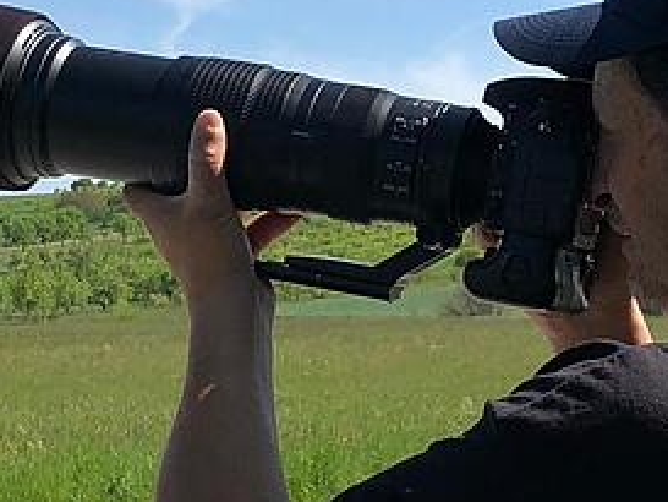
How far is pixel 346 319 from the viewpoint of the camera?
227ft

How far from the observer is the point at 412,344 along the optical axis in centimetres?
4782

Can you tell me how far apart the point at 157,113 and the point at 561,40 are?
0.61 meters

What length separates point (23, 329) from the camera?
220ft

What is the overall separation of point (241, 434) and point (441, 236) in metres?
0.51

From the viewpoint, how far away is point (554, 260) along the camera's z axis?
1796 millimetres

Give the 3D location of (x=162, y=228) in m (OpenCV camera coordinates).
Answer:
(-0.19, -0.02, 1.88)

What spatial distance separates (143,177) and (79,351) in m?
47.1

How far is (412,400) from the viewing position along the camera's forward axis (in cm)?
2710

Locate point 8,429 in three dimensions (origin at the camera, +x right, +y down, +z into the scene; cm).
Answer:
(-433, 238, 2224)

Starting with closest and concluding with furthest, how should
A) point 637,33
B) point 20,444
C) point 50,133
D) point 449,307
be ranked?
1. point 637,33
2. point 50,133
3. point 20,444
4. point 449,307

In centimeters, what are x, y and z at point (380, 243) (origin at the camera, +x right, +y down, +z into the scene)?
(6, -1, 217)

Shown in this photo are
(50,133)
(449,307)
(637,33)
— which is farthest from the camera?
(449,307)

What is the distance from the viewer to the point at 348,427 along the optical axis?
67.8 ft

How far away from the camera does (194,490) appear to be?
1.58 metres

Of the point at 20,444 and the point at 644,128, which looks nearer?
the point at 644,128

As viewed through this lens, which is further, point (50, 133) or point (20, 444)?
point (20, 444)

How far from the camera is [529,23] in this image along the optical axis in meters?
1.76

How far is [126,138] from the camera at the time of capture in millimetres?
2115

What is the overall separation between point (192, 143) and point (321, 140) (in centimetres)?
19

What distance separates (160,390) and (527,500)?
101 feet

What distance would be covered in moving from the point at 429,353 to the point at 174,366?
24.0 feet

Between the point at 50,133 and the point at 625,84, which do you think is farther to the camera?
the point at 50,133
